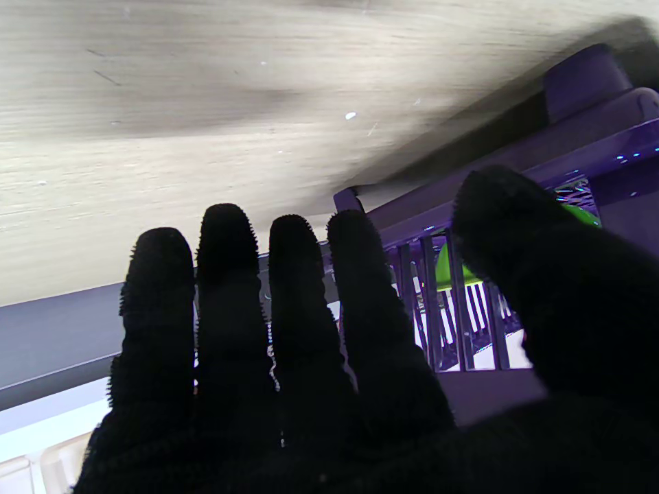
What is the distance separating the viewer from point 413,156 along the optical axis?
30.8 cm

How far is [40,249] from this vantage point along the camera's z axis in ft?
0.82

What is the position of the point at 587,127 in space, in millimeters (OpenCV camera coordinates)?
(129, -60, 199)

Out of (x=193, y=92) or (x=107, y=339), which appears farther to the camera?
(x=107, y=339)

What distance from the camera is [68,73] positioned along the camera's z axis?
0.11 m

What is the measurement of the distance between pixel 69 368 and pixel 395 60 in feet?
1.76

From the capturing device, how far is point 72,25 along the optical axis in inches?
3.77

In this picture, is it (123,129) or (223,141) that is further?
(223,141)

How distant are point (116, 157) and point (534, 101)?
0.26m

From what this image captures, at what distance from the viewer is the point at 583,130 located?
200 millimetres

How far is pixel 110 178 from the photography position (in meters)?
0.18

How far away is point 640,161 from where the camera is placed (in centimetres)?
19.2

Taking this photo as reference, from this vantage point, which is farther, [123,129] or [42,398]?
[42,398]

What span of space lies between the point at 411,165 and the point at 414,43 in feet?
0.58

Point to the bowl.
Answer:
[443,268]

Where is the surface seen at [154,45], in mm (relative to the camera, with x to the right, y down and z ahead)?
(-55, -63, 112)

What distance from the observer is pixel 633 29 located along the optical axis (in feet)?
0.67

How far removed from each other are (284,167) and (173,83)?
0.12 metres
